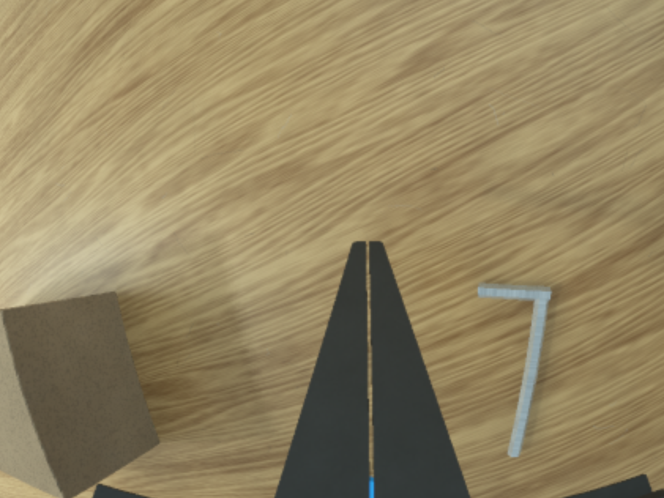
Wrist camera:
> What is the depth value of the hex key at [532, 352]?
~0.165 m
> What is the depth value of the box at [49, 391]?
~0.177 m
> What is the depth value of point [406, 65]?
~0.176 m
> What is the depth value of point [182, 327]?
~0.226 m
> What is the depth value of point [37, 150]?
~0.263 m
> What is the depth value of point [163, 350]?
~0.232 m
